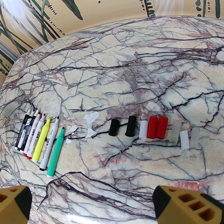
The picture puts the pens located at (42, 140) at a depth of 32.7 cm.
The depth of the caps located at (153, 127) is 24.9 cm.
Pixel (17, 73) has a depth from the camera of 57.0 cm.
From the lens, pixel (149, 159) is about 24.0 cm away.
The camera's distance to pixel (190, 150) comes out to 22.1 cm.
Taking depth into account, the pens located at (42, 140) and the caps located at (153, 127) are 25.8 cm apart.
